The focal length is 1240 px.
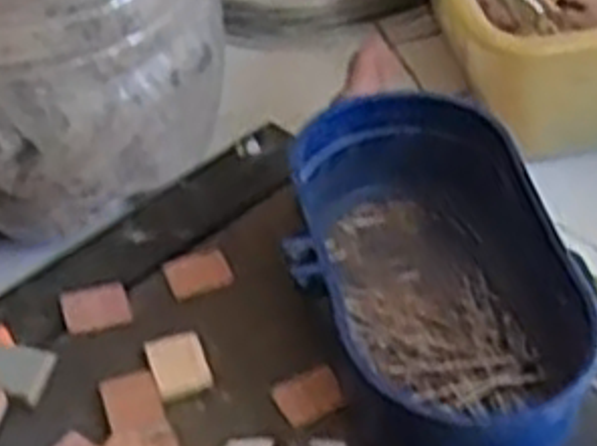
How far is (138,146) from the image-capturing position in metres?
0.73

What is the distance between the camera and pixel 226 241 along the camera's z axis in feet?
1.61

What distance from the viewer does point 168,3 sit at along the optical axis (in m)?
0.70

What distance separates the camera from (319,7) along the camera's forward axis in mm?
970

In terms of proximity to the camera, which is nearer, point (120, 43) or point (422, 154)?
point (422, 154)

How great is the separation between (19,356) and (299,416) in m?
0.10

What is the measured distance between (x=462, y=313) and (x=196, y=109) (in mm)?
337

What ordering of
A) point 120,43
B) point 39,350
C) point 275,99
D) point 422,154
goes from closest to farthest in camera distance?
point 39,350, point 422,154, point 120,43, point 275,99

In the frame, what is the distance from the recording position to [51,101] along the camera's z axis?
0.68 metres

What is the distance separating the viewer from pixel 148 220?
19.66 inches

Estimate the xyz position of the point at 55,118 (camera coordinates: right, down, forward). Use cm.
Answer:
(-13.4, -5.8, 68.7)

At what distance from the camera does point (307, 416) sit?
1.405 feet

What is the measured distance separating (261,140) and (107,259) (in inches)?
3.60

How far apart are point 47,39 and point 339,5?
0.35 metres

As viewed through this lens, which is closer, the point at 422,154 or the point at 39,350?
the point at 39,350

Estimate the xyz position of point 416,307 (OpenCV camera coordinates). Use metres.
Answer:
(0.044, 0.031, 0.460)

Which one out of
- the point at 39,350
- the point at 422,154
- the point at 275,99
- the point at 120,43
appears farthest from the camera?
the point at 275,99

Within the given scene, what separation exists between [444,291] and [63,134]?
302 mm

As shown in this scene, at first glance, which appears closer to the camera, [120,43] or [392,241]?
[392,241]

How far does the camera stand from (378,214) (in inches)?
19.58

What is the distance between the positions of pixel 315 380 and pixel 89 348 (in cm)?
8.4

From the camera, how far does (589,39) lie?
0.72m

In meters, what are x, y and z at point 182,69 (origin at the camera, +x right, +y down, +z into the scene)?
(-0.067, -0.089, 0.727)
